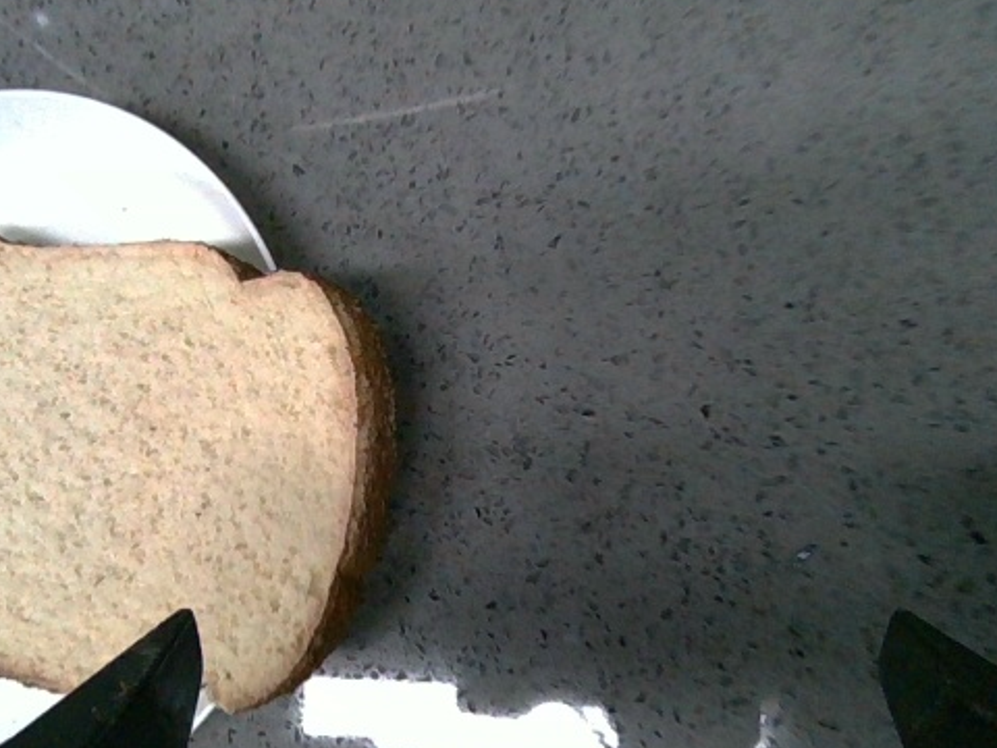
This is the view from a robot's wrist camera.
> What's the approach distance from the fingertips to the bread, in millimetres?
88 mm
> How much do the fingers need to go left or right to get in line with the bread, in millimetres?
78 mm left
